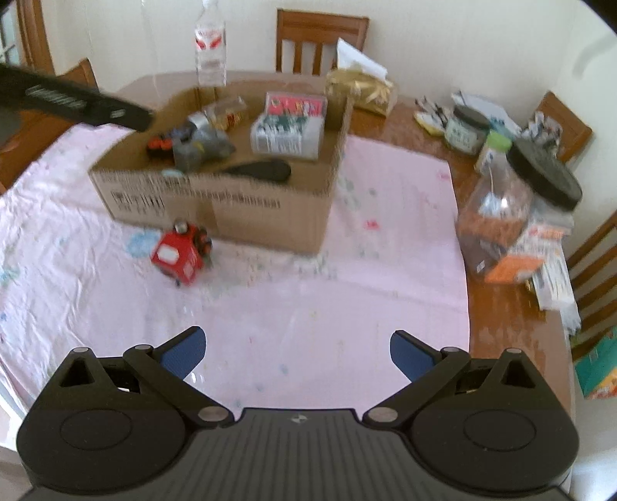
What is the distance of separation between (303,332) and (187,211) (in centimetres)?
15.0

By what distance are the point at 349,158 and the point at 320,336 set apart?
0.26 meters

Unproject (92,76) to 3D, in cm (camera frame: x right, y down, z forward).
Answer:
(-54.4, -49.8, 48.4)

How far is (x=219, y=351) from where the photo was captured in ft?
0.71

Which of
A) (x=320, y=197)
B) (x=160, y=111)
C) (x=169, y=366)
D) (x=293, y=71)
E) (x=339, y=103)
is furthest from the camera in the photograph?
(x=293, y=71)

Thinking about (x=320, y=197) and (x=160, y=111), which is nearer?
(x=320, y=197)

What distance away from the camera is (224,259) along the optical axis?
266mm

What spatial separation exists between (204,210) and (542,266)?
0.36 m

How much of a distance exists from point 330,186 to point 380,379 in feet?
0.52

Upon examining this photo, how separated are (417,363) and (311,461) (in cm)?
7.6

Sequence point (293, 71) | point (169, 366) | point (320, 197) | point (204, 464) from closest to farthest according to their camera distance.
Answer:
point (204, 464) → point (169, 366) → point (320, 197) → point (293, 71)

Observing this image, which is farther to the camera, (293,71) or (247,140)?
(293,71)

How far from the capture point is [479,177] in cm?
39.1

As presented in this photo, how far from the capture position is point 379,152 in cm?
39.2

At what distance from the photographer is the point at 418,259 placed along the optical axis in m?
0.28

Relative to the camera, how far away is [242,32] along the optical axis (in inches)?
38.65

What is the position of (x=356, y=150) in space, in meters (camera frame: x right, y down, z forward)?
(0.084, -0.166, 0.388)

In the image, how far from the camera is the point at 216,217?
0.817 ft

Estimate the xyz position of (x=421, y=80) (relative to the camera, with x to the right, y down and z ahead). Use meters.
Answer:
(0.560, -0.839, 1.021)

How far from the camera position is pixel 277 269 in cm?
26.3

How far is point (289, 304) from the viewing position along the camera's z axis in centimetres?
24.4

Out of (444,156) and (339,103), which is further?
(444,156)

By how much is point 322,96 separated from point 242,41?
42.53 inches
